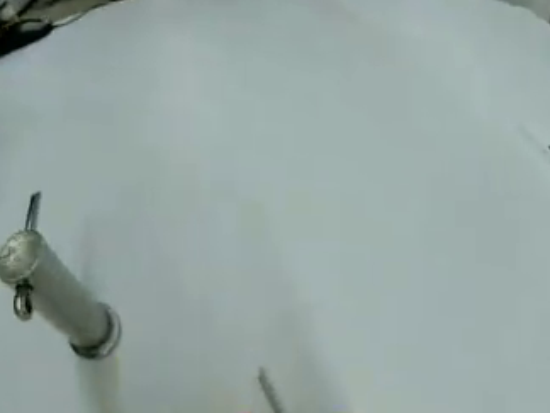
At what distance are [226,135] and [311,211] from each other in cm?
7.8

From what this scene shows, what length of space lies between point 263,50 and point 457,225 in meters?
0.23

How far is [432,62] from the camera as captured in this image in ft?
1.04

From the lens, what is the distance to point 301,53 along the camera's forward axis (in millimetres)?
302

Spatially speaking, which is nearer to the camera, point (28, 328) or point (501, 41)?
point (28, 328)

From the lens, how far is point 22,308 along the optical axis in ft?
0.27

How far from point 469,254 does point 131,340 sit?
0.17 metres

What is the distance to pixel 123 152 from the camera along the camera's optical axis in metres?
0.21

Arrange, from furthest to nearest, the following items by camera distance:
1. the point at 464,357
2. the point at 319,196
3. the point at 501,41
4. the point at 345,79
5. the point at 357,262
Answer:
the point at 501,41
the point at 345,79
the point at 319,196
the point at 357,262
the point at 464,357

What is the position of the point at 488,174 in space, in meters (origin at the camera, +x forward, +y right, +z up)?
(0.211, 0.142, 0.026)

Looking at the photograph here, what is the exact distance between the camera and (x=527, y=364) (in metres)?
0.13

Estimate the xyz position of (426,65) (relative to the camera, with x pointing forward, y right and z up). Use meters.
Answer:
(0.308, 0.143, 0.141)

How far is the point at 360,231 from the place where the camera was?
0.18 meters

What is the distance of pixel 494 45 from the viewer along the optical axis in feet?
1.28

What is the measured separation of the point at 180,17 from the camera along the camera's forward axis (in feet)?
1.22

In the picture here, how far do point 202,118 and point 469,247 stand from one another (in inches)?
7.18

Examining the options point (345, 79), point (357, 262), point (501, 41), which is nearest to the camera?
point (357, 262)

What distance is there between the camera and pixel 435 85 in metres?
0.28

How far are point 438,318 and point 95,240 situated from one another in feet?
0.57

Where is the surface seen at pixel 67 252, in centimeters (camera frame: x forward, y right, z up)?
(16.4, -10.9, -2.0)

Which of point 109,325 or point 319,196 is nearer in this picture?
point 109,325

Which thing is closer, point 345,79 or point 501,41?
point 345,79

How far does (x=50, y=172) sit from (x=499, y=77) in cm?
42.2
